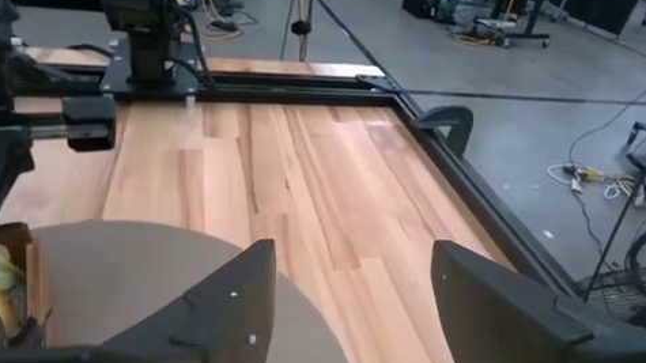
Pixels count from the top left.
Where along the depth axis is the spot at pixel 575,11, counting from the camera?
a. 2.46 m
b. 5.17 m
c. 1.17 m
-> b
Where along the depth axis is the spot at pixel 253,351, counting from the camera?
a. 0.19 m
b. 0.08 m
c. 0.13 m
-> b
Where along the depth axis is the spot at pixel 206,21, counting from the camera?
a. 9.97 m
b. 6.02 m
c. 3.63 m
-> c
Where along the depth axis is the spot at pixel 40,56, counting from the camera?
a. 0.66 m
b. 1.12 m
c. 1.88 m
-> a
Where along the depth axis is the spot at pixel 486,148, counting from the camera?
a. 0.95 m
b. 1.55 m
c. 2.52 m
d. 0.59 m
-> c
